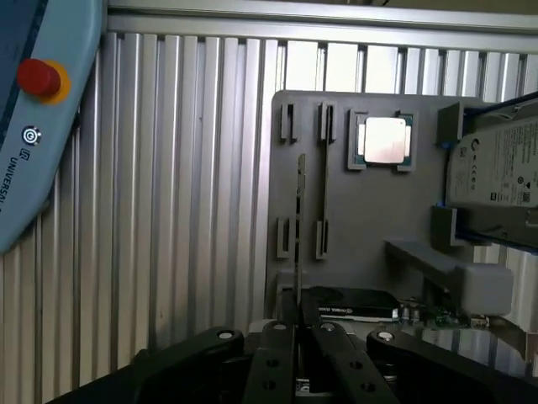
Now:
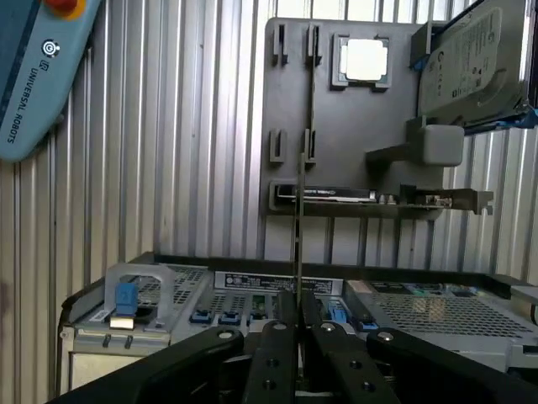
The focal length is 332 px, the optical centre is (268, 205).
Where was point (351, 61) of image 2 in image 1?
[370, 142]
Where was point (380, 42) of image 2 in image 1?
[403, 120]
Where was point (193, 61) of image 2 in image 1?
[192, 137]
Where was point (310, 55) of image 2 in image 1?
[323, 137]
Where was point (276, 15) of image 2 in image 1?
[285, 86]
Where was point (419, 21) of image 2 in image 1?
[447, 91]
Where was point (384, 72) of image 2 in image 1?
[407, 154]
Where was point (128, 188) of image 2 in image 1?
[120, 277]
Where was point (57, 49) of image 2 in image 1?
[39, 136]
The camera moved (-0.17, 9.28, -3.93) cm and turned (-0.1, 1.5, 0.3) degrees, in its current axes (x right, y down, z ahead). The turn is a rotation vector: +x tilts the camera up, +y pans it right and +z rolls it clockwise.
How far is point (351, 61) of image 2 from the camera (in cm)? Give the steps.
Same point in image 1: (370, 142)
Lens distortion: small
Corrected for the turn = (370, 142) rotated by (0.1, -1.5, -0.3) degrees = (360, 141)
Parallax in y = 141 - 61 = 80 px
Pixels from centre = 141 - 205 = -64 px
Depth = (focal length × move down - pixels from centre × move ahead) / parallax = (332 × 9.28 - (-64) × (-3.93)) / 80 = (3080.96 - 251.52) / 80 = 2829.44 / 80 = 35.4 cm
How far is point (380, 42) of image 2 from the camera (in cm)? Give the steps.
Same point in image 1: (403, 120)
Lens distortion: small
Corrected for the turn = (403, 120) rotated by (0.1, -1.5, -0.3) degrees = (393, 120)
Parallax in y = 120 - 42 = 78 px
Pixels from centre = 120 - 205 = -85 px
Depth = (focal length × move down - pixels from centre × move ahead) / parallax = (332 × 9.28 - (-85) × (-3.93)) / 78 = (3080.96 - 334.05) / 78 = 2746.91 / 78 = 35.2 cm
